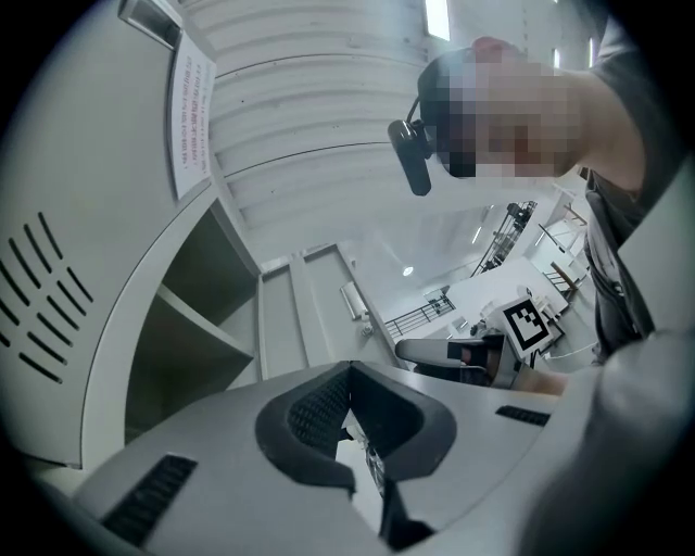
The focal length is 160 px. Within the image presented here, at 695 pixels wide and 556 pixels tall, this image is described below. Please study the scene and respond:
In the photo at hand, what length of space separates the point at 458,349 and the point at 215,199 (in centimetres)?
48.0

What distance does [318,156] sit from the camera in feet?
3.710

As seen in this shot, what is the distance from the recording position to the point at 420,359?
0.170 meters

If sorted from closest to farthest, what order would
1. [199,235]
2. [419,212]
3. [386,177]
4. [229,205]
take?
[199,235]
[229,205]
[386,177]
[419,212]

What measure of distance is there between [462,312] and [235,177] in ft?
25.586

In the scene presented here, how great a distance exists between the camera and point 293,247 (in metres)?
1.378

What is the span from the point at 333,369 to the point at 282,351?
0.262m

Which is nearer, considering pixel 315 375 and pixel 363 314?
pixel 315 375

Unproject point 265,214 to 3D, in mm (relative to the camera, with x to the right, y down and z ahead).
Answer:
(-718, -580, 1316)

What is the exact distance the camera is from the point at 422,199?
5.571ft

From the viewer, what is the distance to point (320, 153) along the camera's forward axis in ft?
3.661

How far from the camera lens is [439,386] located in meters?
0.066

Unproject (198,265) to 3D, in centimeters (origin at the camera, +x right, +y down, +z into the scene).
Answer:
(-38.3, -3.7, 34.0)

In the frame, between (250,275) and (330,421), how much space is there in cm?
46.0

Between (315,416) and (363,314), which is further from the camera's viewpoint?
(363,314)

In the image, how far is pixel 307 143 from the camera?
1.033m

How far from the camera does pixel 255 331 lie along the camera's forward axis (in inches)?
14.64
